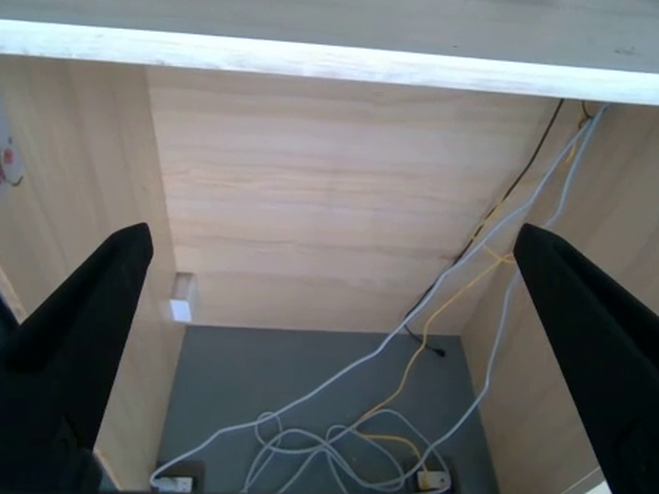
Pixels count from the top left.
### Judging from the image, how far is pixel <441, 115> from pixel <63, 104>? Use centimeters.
58.0 cm

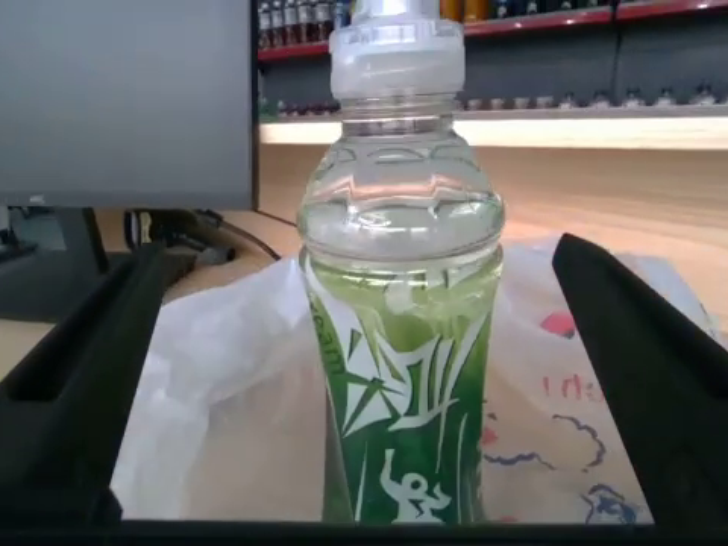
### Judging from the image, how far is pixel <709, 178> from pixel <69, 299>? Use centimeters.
62.8 cm

